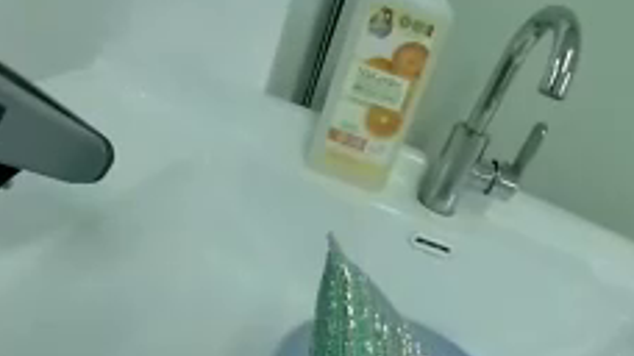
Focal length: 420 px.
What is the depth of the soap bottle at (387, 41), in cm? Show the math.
Real size ≈ 9.7 cm
Edges: (344, 25), (435, 59)
Size in pixels = √((435 - 344)² + (59 - 25)²) = 97 px
Depth = focal length · real size / size in pixels = 420 · 9.7 / 97 = 42.0 cm
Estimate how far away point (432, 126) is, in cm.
64.6
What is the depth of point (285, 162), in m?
0.47
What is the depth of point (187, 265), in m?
0.44
